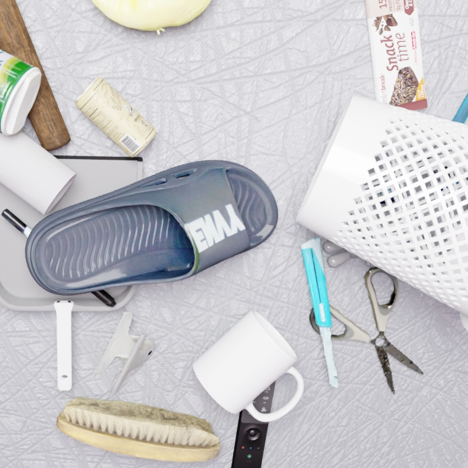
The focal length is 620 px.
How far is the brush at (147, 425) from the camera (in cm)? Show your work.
Edges: (57, 417), (219, 446)
Actual size parallel to the image plane ≈ 18.9 cm
Size in pixels = √((219 - 57)² + (446 - 417)²) = 165 px
Depth = focal length × actual size / size in pixels = 620 × 18.9 / 165 = 71.0 cm
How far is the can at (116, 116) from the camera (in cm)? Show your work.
Edges: (85, 89), (146, 146)
Actual size parallel to the image plane ≈ 8.4 cm
Size in pixels = √((146 - 85)² + (146 - 89)²) = 83 px
Depth = focal length × actual size / size in pixels = 620 × 8.4 / 83 = 62.7 cm
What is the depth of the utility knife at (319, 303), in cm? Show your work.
Edges: (310, 239), (332, 386)
Actual size parallel to the image plane ≈ 16.8 cm
Size in pixels = √((332 - 310)² + (386 - 239)²) = 149 px
Depth = focal length × actual size / size in pixels = 620 × 16.8 / 149 = 69.9 cm
